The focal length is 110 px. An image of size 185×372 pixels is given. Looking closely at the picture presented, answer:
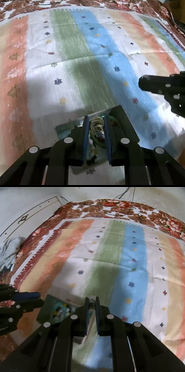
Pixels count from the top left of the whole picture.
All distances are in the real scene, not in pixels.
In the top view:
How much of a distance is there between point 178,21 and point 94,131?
4.633 feet

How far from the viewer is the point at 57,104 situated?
10.57 inches

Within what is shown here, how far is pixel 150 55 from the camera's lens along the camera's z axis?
442 mm

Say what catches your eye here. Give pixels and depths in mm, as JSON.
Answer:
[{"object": "striped cloth", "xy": [76, 47], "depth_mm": 368}]

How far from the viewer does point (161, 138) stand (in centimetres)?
26.7

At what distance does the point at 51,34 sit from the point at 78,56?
15.9 centimetres

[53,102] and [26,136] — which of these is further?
[53,102]

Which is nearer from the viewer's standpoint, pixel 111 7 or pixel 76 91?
pixel 76 91

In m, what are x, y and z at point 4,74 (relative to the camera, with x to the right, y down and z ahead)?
(-0.274, -0.055, 0.271)

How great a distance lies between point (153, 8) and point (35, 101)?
1.263m

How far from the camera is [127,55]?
40.1cm

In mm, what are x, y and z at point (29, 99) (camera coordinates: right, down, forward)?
(-162, 19, 256)

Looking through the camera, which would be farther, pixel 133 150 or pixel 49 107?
pixel 49 107

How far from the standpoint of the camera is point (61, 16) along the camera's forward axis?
0.453 meters

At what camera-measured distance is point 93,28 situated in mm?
444

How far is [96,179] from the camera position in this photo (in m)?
0.200

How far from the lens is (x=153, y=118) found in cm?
29.1

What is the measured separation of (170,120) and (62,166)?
1.204 feet
